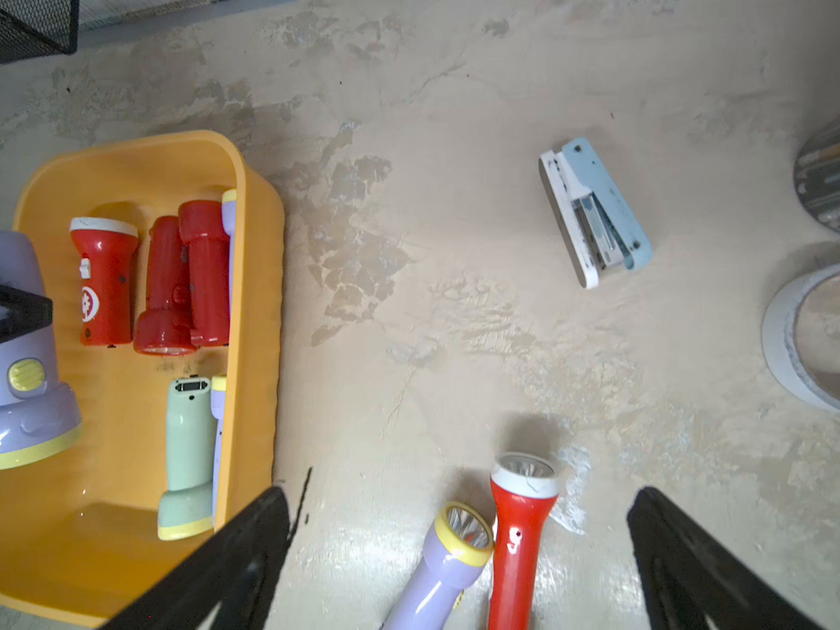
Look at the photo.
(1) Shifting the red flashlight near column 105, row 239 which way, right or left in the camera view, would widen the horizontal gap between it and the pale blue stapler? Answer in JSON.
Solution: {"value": "left"}
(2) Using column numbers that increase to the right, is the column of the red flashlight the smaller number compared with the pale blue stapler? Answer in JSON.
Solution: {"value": "yes"}
